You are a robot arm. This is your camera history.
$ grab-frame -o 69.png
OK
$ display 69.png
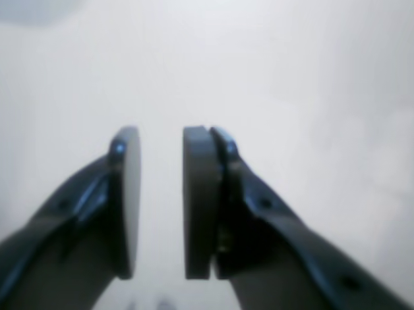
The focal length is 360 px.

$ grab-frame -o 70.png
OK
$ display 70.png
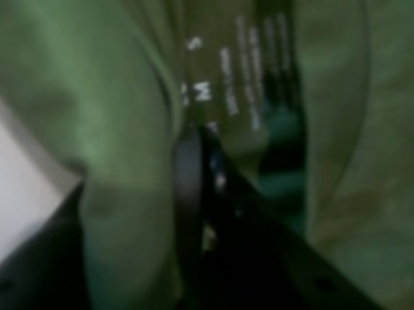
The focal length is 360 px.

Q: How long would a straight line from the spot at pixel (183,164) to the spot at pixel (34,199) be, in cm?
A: 5.0cm.
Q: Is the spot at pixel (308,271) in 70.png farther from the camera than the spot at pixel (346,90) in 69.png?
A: No.
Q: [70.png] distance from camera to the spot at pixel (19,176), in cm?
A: 10.5cm.
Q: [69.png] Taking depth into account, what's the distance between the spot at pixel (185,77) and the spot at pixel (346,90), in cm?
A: 10.7cm.
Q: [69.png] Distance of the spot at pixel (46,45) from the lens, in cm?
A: 28.9cm.
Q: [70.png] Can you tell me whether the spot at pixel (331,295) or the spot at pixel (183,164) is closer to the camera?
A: The spot at pixel (331,295).
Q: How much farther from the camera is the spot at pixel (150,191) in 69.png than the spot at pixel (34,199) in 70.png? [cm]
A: 12.1cm.
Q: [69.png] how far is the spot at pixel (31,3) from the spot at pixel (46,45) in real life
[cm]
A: 5.8cm.
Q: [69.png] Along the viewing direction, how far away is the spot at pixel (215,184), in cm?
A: 9.3cm.
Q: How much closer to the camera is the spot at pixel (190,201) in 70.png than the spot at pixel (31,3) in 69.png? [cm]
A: 21.4cm.
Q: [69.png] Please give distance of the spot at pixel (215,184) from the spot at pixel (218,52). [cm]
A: 19.0cm.
